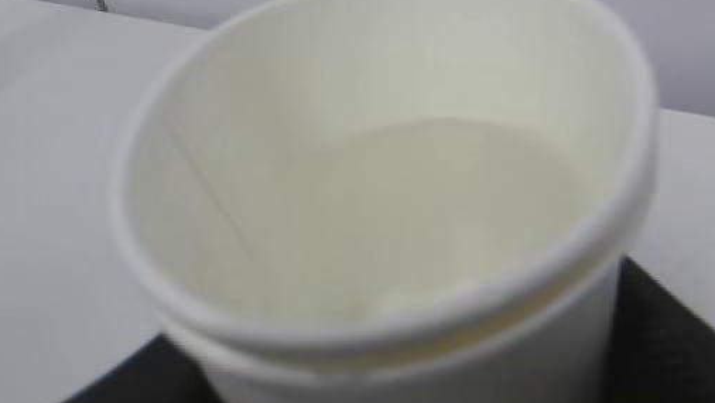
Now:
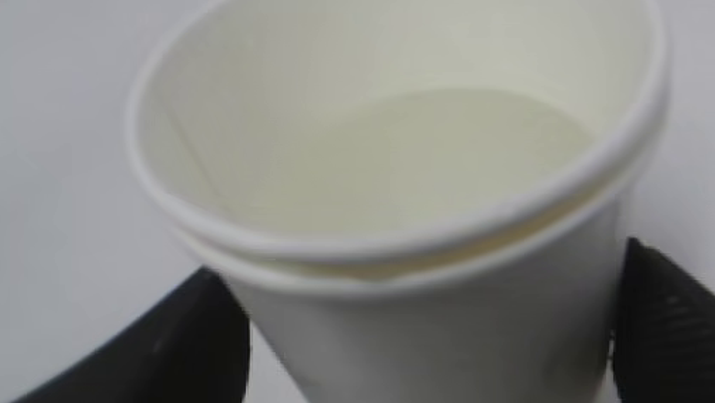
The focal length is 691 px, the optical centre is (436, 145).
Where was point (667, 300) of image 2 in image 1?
on the gripper
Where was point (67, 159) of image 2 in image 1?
[97, 266]
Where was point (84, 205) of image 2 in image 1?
[109, 329]
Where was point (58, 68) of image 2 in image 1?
[97, 151]
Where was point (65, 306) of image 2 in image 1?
out of view
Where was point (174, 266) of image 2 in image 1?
out of view
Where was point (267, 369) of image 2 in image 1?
out of view
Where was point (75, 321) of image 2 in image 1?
out of view
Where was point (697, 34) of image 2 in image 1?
out of view
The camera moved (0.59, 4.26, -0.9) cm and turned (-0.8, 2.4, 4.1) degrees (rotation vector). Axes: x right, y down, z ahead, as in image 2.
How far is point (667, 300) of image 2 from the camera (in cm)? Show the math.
Same point in image 1: it moves with the camera, so can't triangulate
Depth by eye ~ 9.9 cm
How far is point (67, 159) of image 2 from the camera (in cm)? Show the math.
Same point in image 1: (97, 266)
Lens distortion: small
Without the rotation = (97, 266) rotated by (0.8, -2.4, -4.1) degrees = (71, 284)
Shift in y = 284 - 159 = 125 px
Pixels from centre = 284 - 145 = 139 px
Depth = (focal length * move down - pixels from centre * move ahead) / shift = (691 * 4.26 - 139 * (-0.9)) / 125 = (2943.66 - (-125.1)) / 125 = 3068.76 / 125 = 24.6 cm
